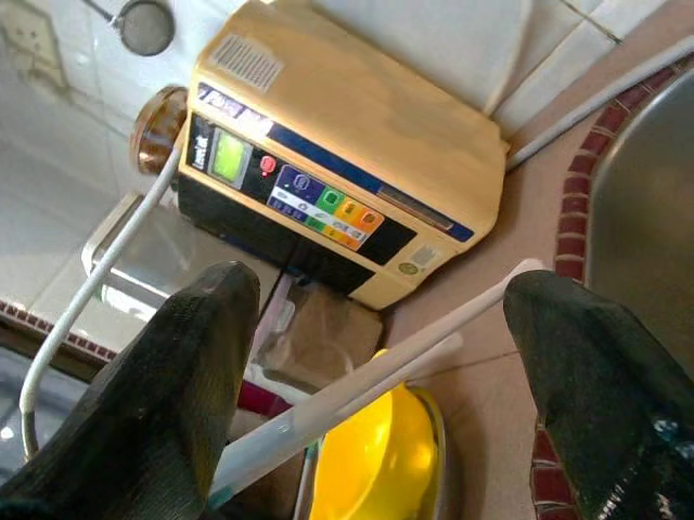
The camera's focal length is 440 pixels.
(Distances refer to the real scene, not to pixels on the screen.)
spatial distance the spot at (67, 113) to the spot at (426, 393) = 72.0 centimetres
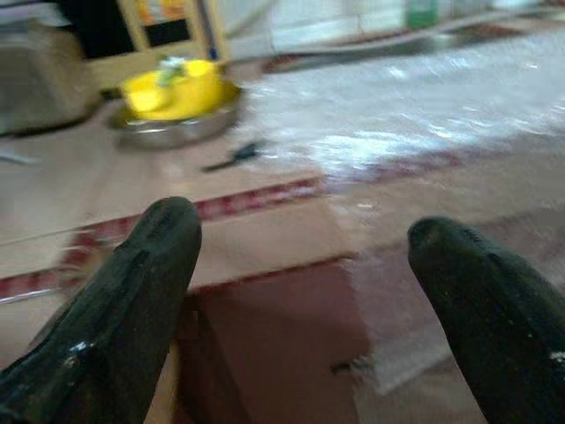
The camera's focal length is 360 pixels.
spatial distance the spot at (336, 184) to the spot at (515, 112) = 15.8 centimetres
